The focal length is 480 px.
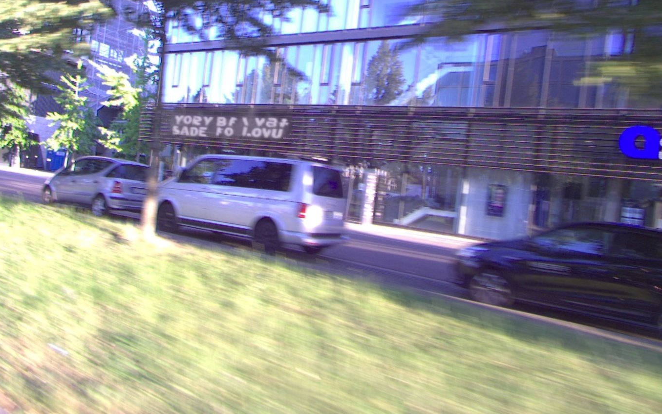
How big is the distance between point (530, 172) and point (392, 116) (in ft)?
19.6

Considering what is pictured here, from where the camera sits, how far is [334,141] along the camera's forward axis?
2534 cm

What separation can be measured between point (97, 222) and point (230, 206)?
3.16 meters

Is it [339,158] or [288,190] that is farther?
[339,158]

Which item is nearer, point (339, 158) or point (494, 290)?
point (494, 290)

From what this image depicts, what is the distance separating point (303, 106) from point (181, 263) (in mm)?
16583

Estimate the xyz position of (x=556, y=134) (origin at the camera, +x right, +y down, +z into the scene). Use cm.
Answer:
(819, -253, 1727)

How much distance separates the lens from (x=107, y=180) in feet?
41.8

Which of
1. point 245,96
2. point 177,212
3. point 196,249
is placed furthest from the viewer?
point 245,96

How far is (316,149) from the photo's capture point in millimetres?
24119

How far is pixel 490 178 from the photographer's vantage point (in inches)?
743

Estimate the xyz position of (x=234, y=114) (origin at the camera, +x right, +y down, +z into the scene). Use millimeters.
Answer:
(-4929, -4547, 24657)

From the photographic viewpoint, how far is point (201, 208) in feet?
34.8

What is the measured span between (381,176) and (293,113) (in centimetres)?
534

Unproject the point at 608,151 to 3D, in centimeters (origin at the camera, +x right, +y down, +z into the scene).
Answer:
(1136, -217, 1941)

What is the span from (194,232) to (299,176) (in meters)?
4.35

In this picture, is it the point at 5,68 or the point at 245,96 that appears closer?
the point at 5,68

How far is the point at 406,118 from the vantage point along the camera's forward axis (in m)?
20.4

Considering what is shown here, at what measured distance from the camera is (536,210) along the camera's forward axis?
17.8 m

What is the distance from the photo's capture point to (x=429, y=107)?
2318 cm

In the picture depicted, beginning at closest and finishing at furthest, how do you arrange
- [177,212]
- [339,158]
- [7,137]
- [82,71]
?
[177,212]
[82,71]
[339,158]
[7,137]

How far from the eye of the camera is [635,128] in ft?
50.6

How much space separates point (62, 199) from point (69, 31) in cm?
761
